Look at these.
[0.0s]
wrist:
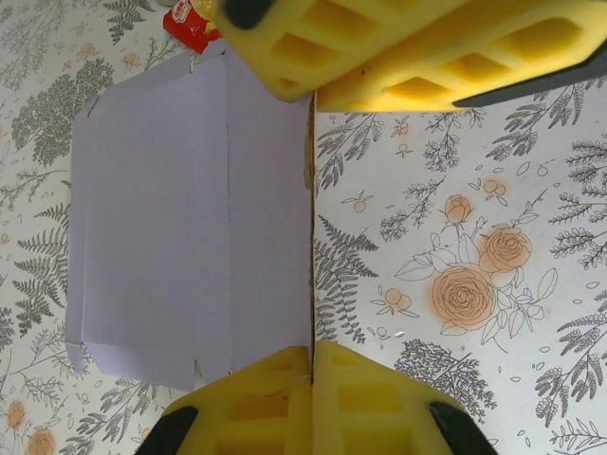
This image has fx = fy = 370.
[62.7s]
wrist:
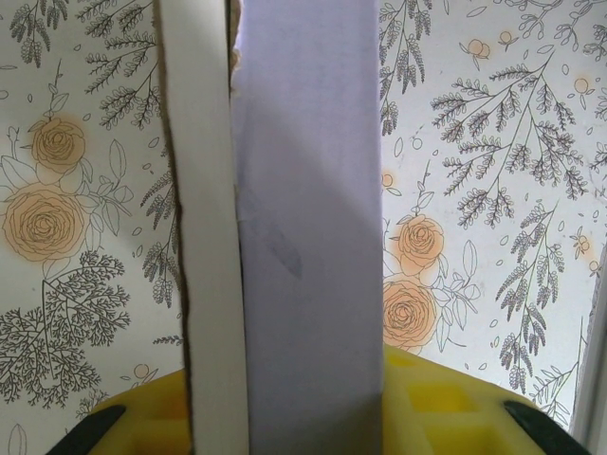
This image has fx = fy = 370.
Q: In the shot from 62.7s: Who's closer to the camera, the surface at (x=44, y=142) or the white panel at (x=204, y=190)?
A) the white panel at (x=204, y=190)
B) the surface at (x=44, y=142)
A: A
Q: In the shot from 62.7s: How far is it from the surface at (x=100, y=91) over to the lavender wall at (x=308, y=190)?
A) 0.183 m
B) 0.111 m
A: A
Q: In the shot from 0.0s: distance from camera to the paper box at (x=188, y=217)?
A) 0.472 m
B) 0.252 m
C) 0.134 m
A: B
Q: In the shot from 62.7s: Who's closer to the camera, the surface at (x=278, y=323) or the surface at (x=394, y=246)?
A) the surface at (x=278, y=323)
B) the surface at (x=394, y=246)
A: A
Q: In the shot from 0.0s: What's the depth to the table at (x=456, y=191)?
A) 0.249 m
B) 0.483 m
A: A
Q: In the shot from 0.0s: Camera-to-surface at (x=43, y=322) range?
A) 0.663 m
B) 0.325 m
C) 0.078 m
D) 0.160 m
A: B
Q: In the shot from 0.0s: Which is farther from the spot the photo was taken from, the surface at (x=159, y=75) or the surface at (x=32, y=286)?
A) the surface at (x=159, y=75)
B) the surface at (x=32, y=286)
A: B
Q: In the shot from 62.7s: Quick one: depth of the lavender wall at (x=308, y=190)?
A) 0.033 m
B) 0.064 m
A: B
